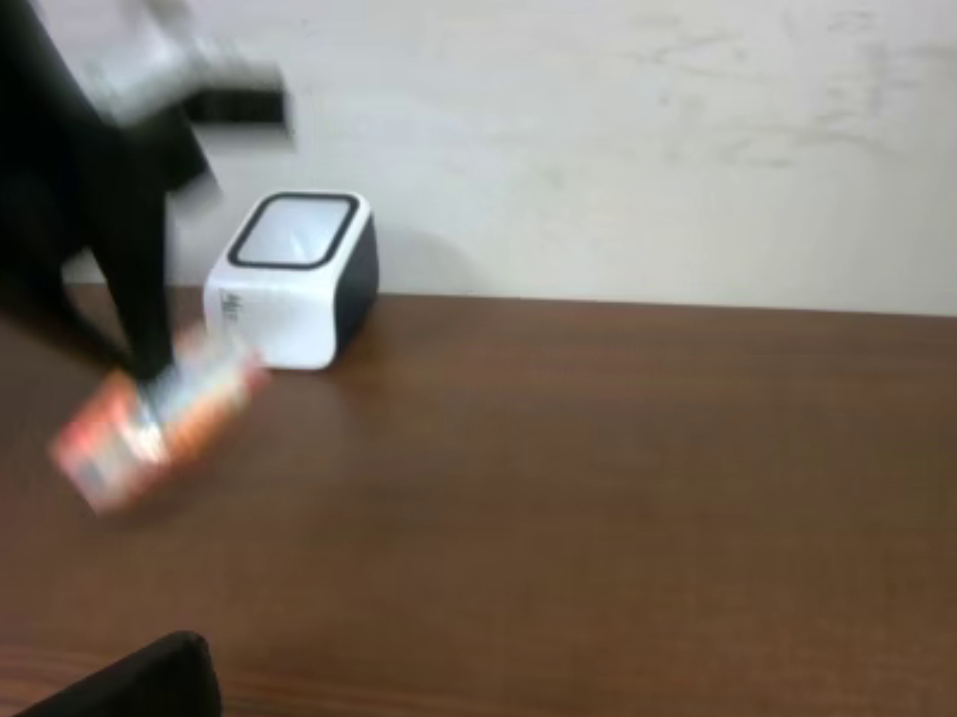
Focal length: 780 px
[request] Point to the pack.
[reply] <154, 425>
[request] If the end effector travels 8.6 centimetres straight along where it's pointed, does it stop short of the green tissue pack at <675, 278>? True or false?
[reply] There isn't a green tissue pack in this view.
